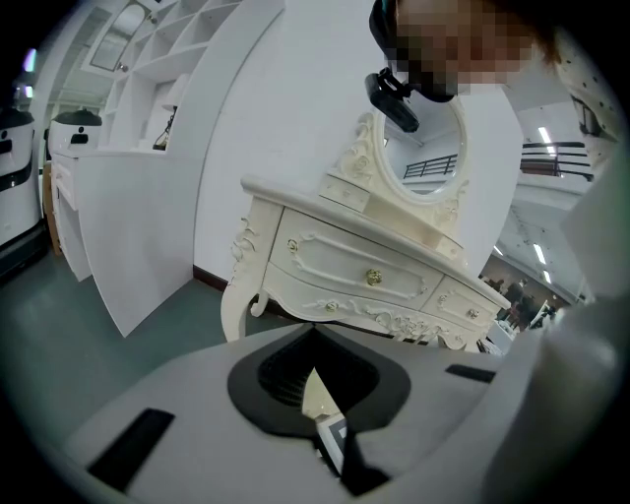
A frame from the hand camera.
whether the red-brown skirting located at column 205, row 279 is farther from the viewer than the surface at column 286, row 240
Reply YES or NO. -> YES
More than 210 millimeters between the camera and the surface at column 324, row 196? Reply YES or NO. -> YES
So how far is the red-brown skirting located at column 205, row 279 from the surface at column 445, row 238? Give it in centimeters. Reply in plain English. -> A string stretched from the red-brown skirting located at column 205, row 279 to the surface at column 445, row 238 would measure 135.0 centimeters.
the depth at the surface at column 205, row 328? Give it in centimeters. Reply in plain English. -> The surface at column 205, row 328 appears at a camera distance of 62.9 centimeters.
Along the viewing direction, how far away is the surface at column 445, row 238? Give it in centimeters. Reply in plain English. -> The camera is separated from the surface at column 445, row 238 by 52.3 centimeters.
